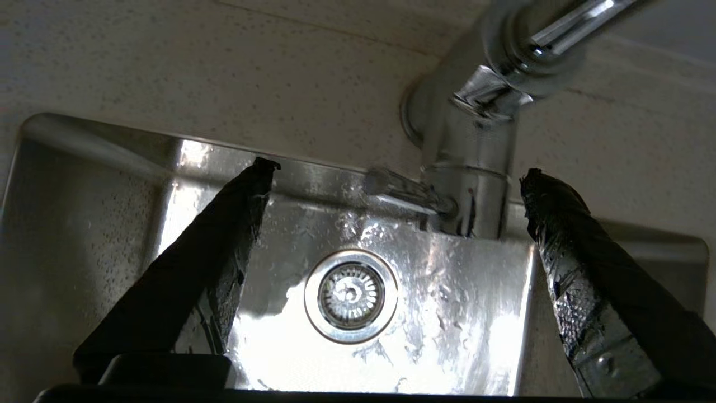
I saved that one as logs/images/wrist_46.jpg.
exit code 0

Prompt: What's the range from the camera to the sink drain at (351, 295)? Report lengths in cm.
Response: 44.9 cm

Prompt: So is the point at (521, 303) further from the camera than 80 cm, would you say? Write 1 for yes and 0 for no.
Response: 0

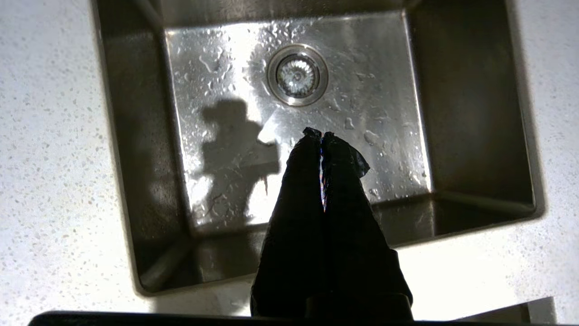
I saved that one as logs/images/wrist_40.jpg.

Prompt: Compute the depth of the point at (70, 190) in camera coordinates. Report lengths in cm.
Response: 29.7 cm

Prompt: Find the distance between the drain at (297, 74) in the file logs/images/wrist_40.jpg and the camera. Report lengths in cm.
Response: 54.9 cm

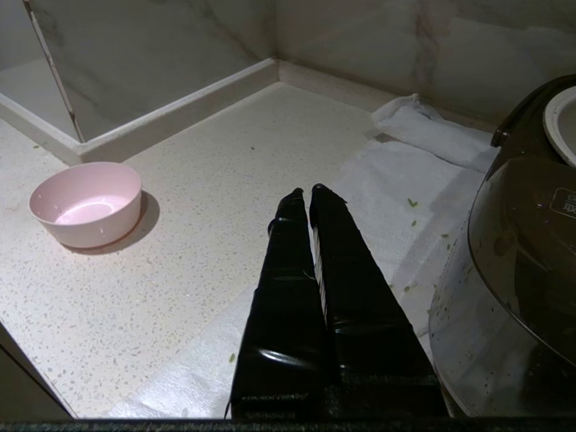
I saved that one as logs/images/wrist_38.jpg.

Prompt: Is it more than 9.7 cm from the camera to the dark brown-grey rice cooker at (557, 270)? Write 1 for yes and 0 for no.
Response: 1

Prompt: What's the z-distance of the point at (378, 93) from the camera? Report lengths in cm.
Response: 64.7 cm

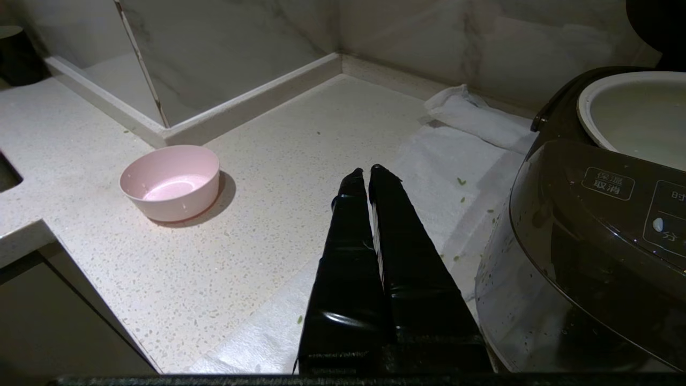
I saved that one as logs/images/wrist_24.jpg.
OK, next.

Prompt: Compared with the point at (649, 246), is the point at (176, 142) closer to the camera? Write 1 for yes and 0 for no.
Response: 0

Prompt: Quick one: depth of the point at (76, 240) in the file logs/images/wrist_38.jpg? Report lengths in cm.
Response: 40.7 cm

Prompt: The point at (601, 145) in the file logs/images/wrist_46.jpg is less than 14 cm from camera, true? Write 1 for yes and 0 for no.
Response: 0

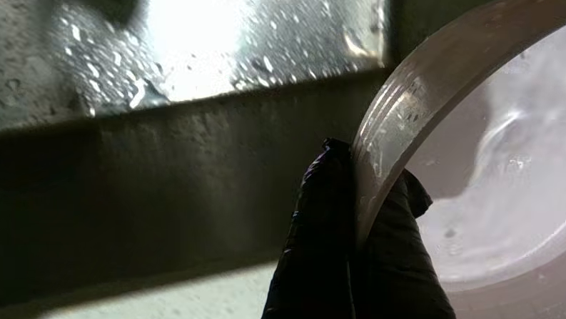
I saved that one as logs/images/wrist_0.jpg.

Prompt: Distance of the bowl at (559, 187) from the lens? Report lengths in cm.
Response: 16.5 cm

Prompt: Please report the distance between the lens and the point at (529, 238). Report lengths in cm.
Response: 17.6 cm

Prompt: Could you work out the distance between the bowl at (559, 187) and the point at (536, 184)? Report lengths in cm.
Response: 0.9 cm

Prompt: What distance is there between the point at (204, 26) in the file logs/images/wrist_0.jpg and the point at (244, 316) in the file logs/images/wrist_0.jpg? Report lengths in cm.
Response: 25.0 cm

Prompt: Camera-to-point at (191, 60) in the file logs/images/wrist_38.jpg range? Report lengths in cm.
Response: 59.1 cm

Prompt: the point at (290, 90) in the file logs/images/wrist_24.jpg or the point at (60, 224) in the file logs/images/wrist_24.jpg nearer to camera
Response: The point at (60, 224) in the file logs/images/wrist_24.jpg

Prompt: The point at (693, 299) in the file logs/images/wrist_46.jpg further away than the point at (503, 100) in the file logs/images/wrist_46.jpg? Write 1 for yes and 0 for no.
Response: 1

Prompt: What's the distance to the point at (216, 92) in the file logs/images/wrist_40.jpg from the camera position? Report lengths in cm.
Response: 53.7 cm

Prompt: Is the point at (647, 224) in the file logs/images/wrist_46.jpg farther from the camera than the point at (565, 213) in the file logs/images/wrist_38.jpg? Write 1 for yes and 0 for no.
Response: 1

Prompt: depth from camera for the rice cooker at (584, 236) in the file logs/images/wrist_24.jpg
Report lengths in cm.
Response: 16.3 cm

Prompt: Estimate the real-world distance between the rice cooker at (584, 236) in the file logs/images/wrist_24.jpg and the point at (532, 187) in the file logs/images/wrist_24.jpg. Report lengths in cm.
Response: 4.6 cm

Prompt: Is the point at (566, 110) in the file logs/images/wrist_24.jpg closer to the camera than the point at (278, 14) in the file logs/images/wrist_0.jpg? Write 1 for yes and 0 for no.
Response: 1

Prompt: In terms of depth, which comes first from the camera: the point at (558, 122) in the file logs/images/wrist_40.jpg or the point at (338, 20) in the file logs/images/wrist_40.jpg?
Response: The point at (558, 122) in the file logs/images/wrist_40.jpg

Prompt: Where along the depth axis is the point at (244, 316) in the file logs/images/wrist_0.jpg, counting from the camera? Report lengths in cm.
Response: 31.3 cm

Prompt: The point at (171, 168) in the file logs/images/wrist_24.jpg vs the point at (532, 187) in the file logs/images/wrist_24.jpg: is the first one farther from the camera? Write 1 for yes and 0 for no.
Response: 1

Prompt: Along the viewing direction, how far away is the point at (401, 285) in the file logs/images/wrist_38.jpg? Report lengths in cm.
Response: 38.5 cm

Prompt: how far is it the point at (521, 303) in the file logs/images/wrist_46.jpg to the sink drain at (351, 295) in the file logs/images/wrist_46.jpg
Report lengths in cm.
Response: 21.9 cm

